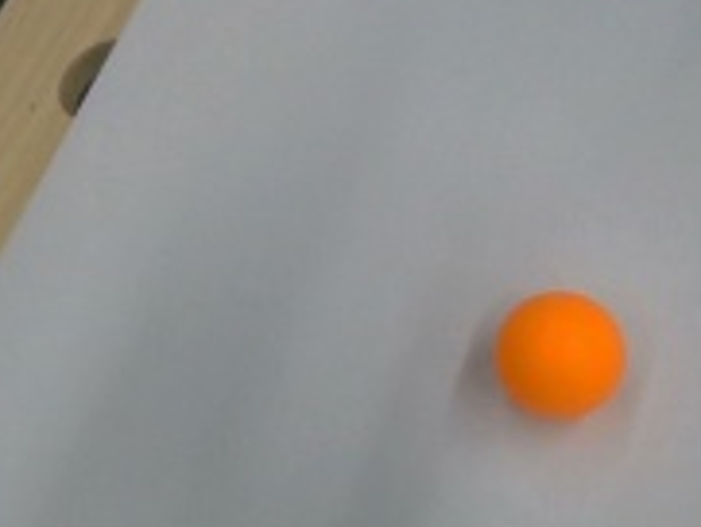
**For the spot at pixel [648, 242] and the ball at [555, 358], which is farther from the camera?**
the spot at pixel [648, 242]

**For the spot at pixel [32, 63] and the spot at pixel [288, 350], which is farther from the camera?**
the spot at pixel [32, 63]

**For the spot at pixel [489, 342] and the spot at pixel [513, 79], which is farther from the camera?**
the spot at pixel [513, 79]

**Give the 3D distance separating the spot at pixel [513, 79] and the ball at [555, 358].**
13.9cm

**I'd like the distance from the camera to the spot at pixel [478, 257].**
31.6cm

**How far does the spot at pixel [32, 63] sit from the spot at pixel [288, 350]?**
23.0cm

